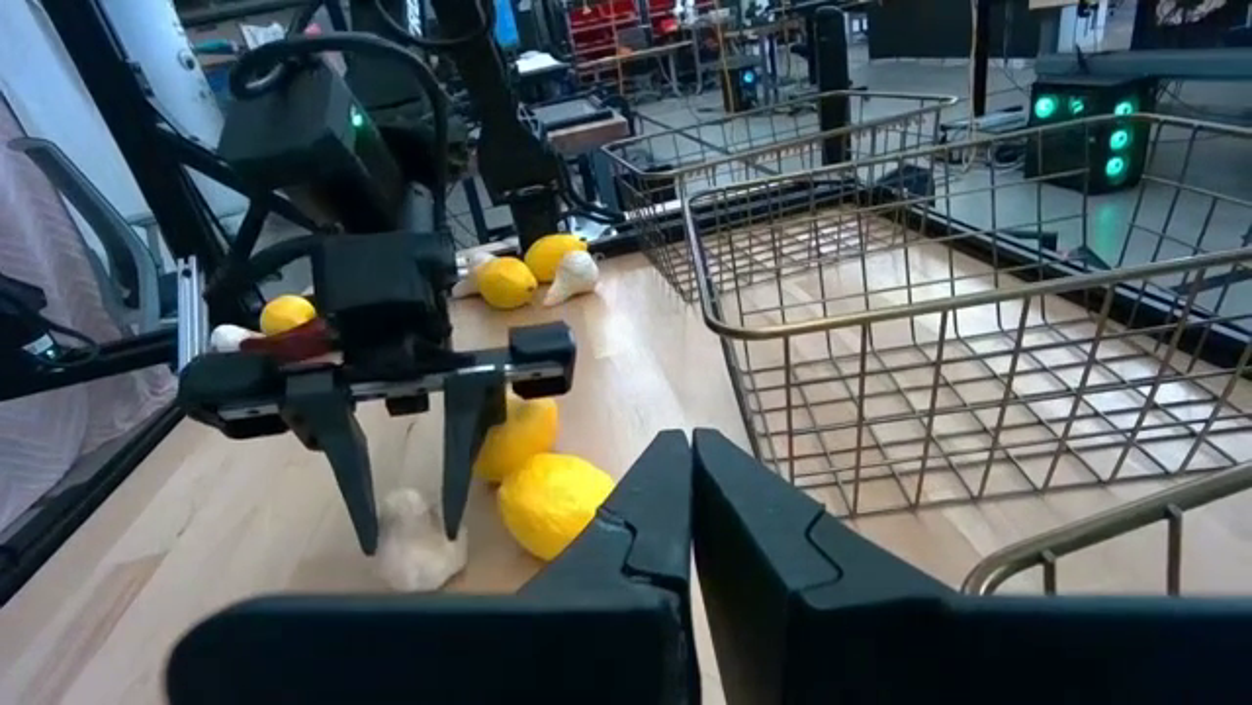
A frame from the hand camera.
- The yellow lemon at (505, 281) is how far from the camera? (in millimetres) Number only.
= 625
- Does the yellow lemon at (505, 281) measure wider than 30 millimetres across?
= yes
